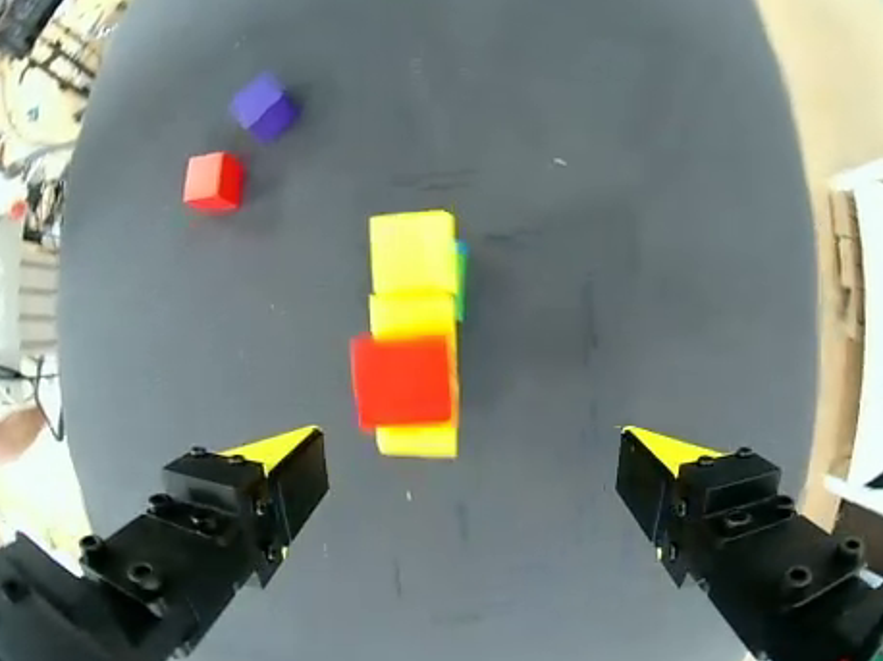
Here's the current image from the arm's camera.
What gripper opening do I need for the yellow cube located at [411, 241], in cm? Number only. 3.2
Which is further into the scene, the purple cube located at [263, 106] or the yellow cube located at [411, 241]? purple cube
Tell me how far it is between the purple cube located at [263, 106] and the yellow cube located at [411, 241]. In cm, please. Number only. 15.8
